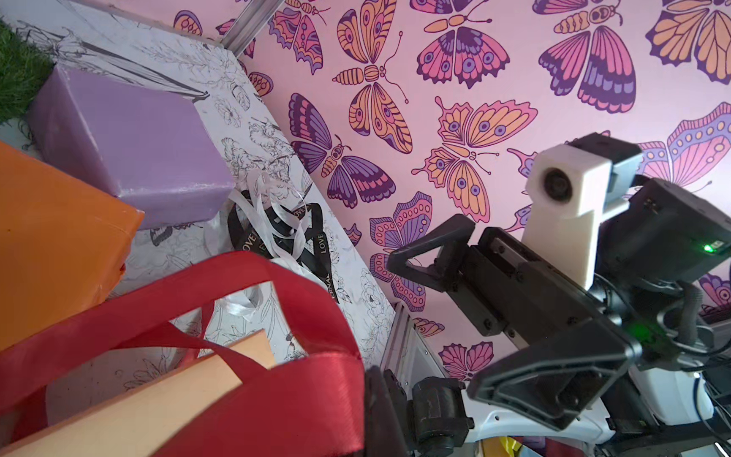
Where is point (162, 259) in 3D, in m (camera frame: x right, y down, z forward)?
(-0.232, 0.033, 0.325)

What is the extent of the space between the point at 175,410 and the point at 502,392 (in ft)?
0.594

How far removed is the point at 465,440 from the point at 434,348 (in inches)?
14.74

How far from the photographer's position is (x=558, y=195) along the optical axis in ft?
0.550

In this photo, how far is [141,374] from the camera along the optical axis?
0.870ft

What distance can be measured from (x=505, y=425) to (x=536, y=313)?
307 mm

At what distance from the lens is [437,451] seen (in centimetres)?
41.2

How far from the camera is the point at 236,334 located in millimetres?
358

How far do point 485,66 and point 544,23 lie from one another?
0.356 ft

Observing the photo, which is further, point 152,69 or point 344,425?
point 152,69

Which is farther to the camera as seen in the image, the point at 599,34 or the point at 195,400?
the point at 599,34

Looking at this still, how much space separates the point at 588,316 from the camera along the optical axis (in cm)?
16.4

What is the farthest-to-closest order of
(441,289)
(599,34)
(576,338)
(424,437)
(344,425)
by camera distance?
(599,34)
(424,437)
(441,289)
(576,338)
(344,425)

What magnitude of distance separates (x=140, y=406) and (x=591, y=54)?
2.380 feet

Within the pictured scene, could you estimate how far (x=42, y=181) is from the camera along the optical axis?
0.203m

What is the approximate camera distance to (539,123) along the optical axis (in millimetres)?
551

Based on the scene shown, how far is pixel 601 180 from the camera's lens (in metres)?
0.149

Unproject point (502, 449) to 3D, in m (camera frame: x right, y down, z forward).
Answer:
(0.330, 0.498, 0.696)

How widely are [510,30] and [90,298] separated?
0.683 m

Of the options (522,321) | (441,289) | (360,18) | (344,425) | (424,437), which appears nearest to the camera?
(344,425)

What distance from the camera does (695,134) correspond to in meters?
0.488

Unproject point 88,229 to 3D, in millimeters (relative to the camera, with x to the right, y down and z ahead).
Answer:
(-209, 1, 214)
